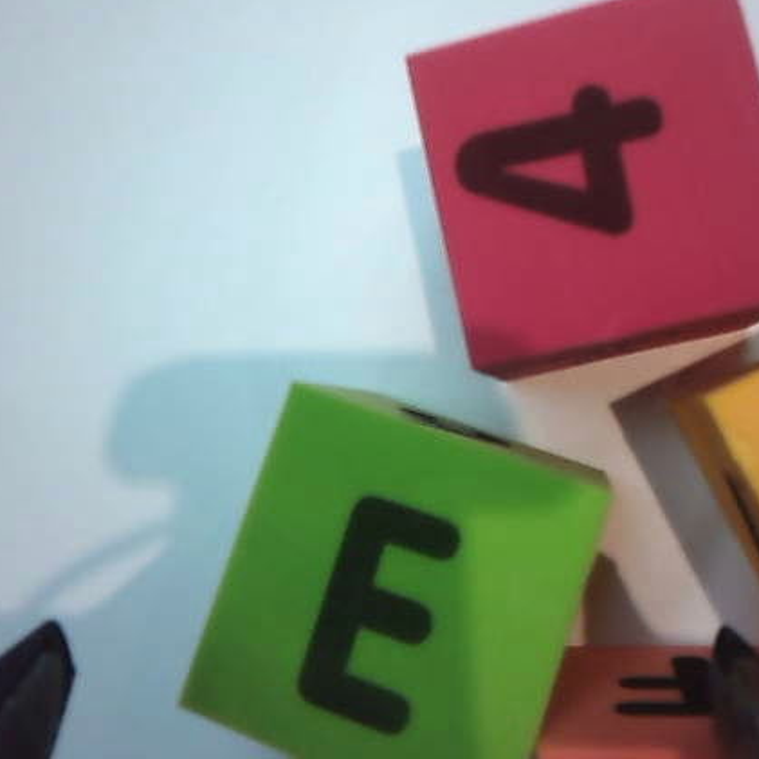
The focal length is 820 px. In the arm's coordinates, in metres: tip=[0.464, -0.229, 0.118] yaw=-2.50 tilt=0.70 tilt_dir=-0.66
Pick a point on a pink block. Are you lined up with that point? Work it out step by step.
Pink block: at (586, 727)
Going straight down, the gripper lands at: (435, 620)
Gap right in the picture ≈ 0.021 m
Gap up in the picture ≈ -0.014 m
Picture right, in the arm's axes = (cos(yaw), sin(yaw)) = (cos(-2.50), sin(-2.50)) = (-0.801, -0.598)
Picture up, in the arm's axes = (-sin(yaw), cos(yaw)) = (0.598, -0.801)
Move = gap right × picture right + gap up × picture up = 0.021 × (-0.801, -0.598) + (-0.014) × (0.598, -0.801) = (-0.025, -0.001) m
Target = tip + move = (0.464, -0.229) + (-0.025, -0.001) = (0.439, -0.230) m
Distance to move = √((-0.025)² + (-0.001)²) = 0.025 m
Lined up (within 0.02 m)? 0.025 ≥ 0.02, so no
